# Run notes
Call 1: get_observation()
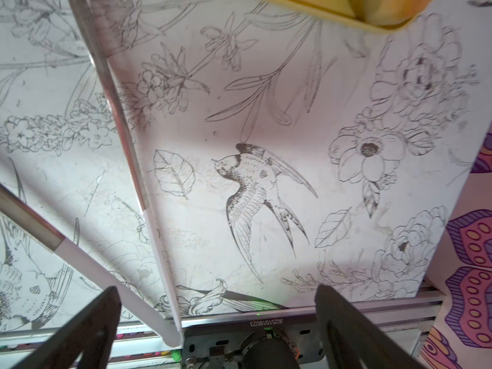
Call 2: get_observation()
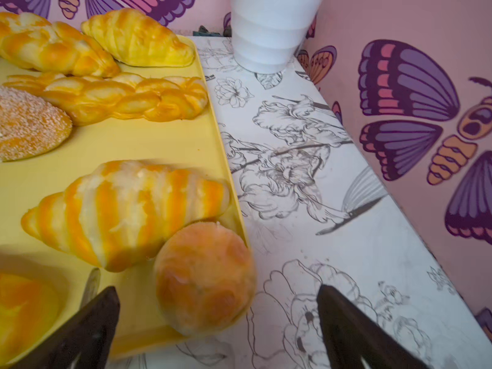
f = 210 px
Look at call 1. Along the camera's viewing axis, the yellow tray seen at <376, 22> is 0.17 m out.
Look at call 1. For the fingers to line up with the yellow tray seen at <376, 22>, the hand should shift 0.12 m right.
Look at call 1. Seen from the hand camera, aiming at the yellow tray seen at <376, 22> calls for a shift up.
